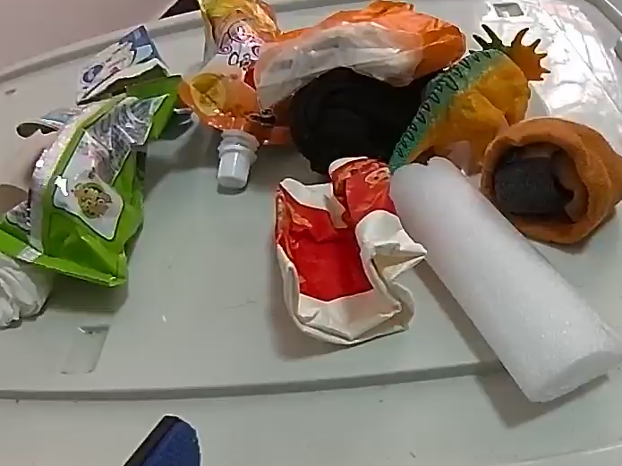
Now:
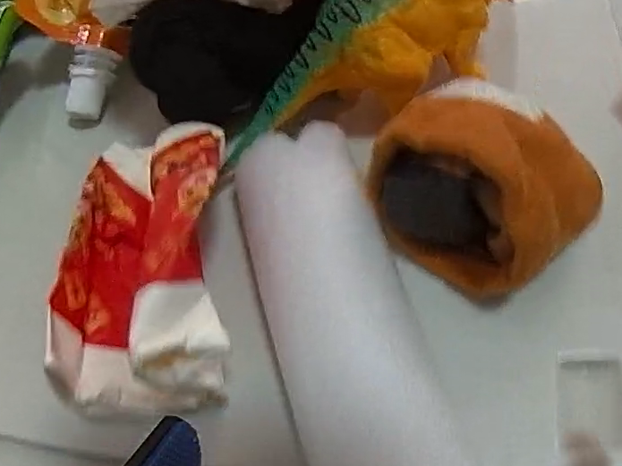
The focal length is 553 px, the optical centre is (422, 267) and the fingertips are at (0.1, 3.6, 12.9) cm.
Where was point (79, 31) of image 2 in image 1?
[226, 119]
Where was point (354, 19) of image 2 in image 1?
[454, 88]
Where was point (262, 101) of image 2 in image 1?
[394, 148]
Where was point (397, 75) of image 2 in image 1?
[484, 123]
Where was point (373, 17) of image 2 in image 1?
[465, 86]
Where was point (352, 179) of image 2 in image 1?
[469, 183]
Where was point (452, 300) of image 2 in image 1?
[550, 249]
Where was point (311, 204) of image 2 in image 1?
[450, 196]
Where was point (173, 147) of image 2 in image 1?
[347, 164]
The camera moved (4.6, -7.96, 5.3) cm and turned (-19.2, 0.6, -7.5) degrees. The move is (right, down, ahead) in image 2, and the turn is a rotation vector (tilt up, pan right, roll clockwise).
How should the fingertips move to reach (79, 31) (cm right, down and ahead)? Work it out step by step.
Same point in image 1: (226, 119)
Lens distortion: too large to triangulate
Depth by eye ≈ 16.9 cm
Right of the camera ≈ -13.3 cm
Down from the camera ≈ -9.1 cm
Offset = (right, down, depth) − fingertips = (-13.3, -9.1, 16.9) − (0.1, 3.6, 12.9) = (-13.4, -12.7, 4.0) cm
Between the fingers? no
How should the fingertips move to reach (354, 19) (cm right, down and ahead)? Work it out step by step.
Same point in image 1: (454, 88)
Lens distortion: large, but it mostly cancels out here
Corrected for the turn = (454, 88) rotated by (19.2, -0.6, 7.5) degrees = (495, -144)
Disparity in y = -144 − 19 = -163 px
Pixels from centre = -144 − 267 = -411 px
Depth = (focal length × move down − pixels from centre × move ahead) / disparity = (553 × (-7.96) − (-411) × 5.3) / (-163) = (-4401.88 − (-2178.3)) / (-163) = -2223.58 / (-163) = 13.6 cm
Right of the camera ≈ -1.8 cm
Down from the camera ≈ -6.6 cm
Offset = (right, down, depth) − fingertips = (-1.8, -6.6, 13.6) − (0.1, 3.6, 12.9) = (-1.9, -10.2, 0.7) cm
Between the fingers? no
